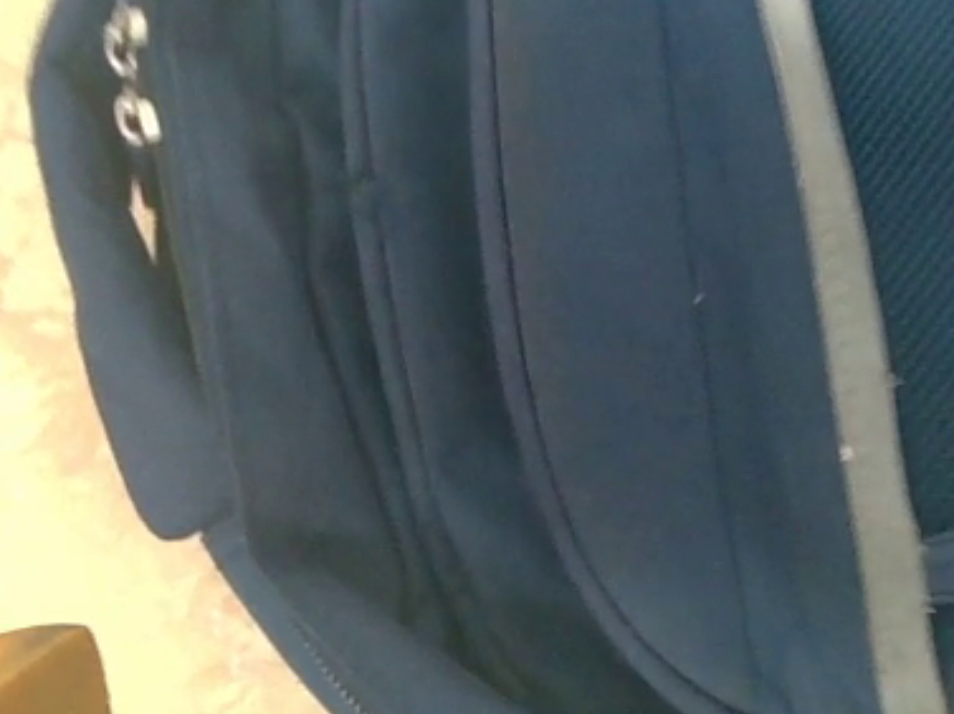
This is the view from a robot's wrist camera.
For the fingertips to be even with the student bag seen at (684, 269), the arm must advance 82 millimetres.
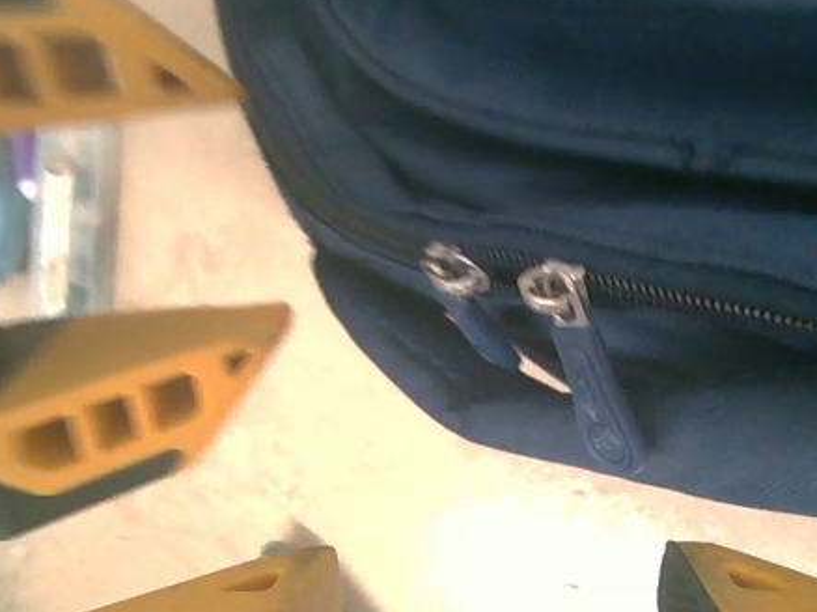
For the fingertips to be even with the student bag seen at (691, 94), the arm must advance 72 millimetres.
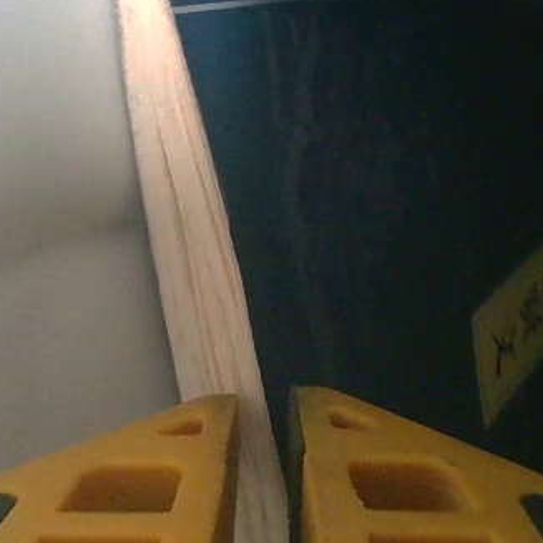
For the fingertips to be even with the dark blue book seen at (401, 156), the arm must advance 56 millimetres.
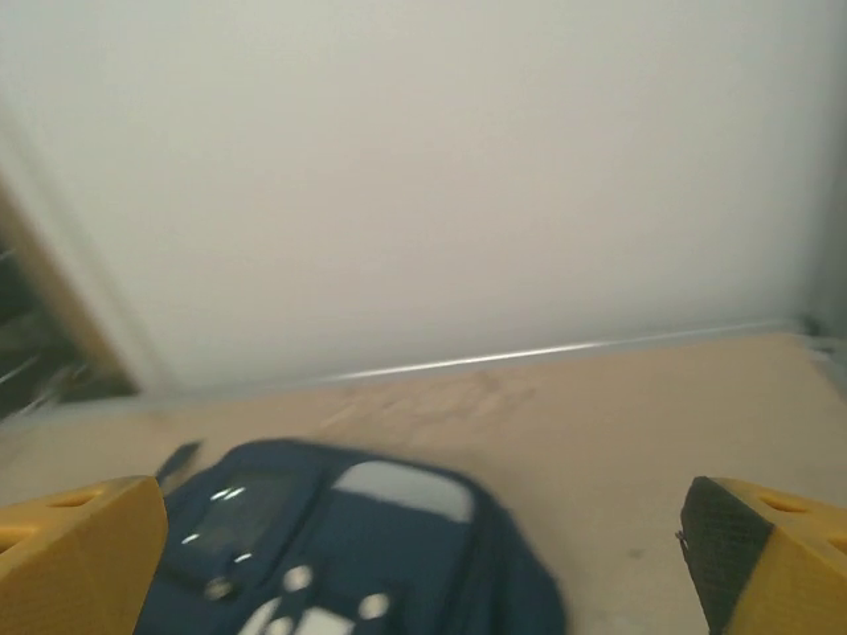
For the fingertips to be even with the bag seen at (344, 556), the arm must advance 181 millimetres.
